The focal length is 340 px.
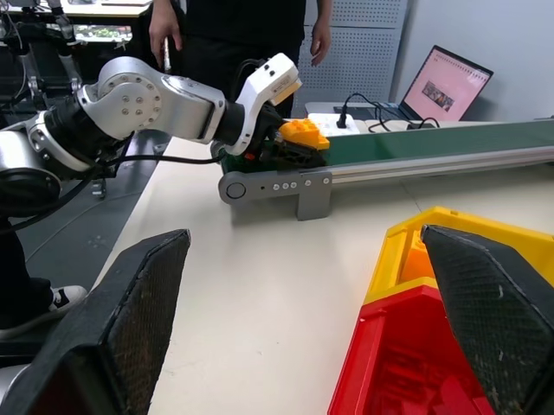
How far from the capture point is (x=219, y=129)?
35.8 centimetres

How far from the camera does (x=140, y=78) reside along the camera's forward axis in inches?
11.92

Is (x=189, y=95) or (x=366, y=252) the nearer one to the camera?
(x=189, y=95)

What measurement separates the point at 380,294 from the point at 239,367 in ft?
0.424

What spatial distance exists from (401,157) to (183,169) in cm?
31.6

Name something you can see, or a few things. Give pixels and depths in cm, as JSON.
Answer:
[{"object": "person", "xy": [243, 25], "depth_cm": 93.6}]

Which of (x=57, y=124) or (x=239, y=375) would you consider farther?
(x=57, y=124)

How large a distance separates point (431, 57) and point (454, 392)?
4.215 feet

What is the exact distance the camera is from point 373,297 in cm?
28.2

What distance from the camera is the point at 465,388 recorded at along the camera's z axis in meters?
0.239

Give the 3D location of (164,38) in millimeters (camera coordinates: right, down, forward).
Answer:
(-280, -437, 875)

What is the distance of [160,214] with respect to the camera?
0.435 meters

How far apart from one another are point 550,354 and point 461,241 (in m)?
0.031

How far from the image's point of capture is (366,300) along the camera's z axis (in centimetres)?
28.8

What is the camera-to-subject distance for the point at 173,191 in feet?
1.569

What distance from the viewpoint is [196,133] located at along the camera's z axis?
0.353 m

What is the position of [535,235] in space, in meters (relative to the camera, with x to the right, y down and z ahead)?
(0.236, 0.025, 0.302)

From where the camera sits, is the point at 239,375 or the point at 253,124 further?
the point at 253,124
